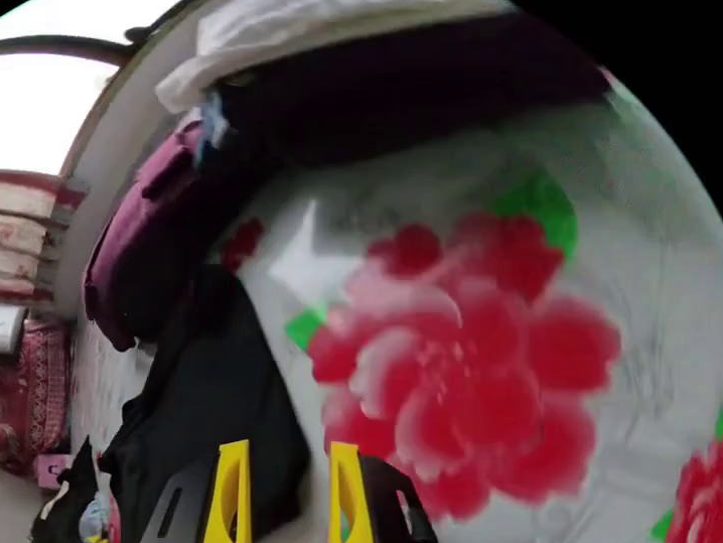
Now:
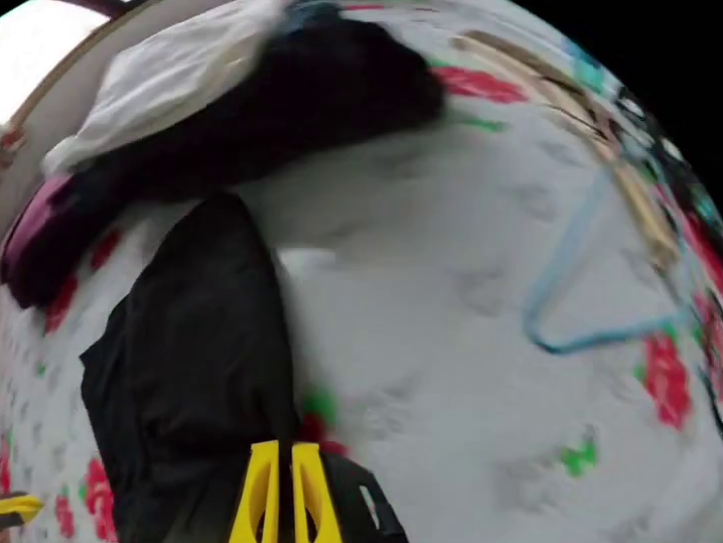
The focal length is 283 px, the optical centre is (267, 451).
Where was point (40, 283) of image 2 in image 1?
[141, 310]
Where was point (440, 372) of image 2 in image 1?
out of view
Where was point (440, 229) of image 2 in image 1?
out of view
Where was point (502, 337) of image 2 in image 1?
out of view
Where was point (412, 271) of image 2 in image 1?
out of view
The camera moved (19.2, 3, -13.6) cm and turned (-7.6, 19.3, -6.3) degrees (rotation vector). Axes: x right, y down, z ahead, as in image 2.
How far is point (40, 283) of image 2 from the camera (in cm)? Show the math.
Match in image 1: (141, 310)
Lens distortion: too large to triangulate
Depth by eye ~ 46.2 cm
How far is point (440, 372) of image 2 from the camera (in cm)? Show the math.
Match in image 1: out of view, so can't triangulate
Depth by eye ~ 20.2 cm
